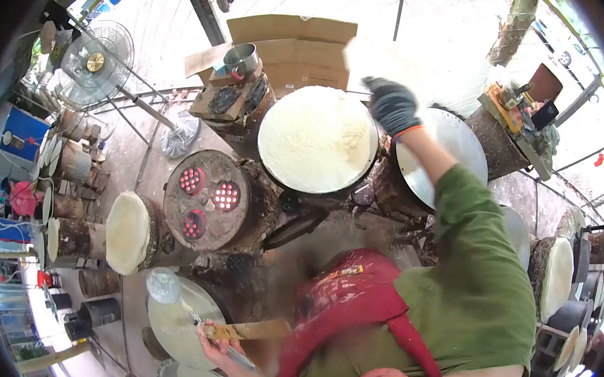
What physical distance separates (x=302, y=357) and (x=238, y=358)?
0.160 meters

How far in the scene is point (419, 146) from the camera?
328 millimetres

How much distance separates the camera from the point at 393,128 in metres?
0.335

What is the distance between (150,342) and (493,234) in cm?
181.6

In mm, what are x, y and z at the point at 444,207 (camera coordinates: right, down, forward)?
(251, 30, 325)

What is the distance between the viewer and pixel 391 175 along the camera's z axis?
0.798 metres

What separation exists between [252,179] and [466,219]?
679 mm

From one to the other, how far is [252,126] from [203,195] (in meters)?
0.368

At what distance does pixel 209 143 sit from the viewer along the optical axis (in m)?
1.617

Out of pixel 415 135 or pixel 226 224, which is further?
pixel 226 224

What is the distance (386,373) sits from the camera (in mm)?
88

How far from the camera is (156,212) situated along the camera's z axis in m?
0.803

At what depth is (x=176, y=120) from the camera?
162.7cm

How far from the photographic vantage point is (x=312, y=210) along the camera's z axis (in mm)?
1149

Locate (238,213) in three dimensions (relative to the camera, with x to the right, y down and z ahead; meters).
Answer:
(-0.205, 0.080, 0.680)

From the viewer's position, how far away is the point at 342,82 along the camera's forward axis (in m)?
1.510

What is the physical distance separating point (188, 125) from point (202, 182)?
117.6 cm

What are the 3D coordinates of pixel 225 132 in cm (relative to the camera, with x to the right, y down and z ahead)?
(-33.2, -24.9, 88.5)

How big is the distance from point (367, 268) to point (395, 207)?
0.413m
